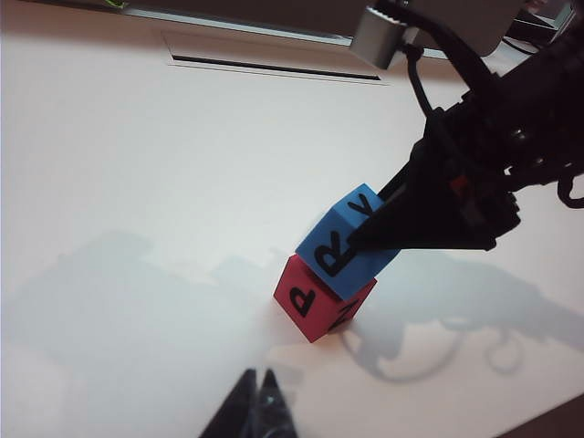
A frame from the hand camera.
Measured sideways from the fingers, the position of the blue block near (345, 269) is 3.9 centimeters right.
Horizontally, the red block near (308, 301) is offset from the gripper to the right.
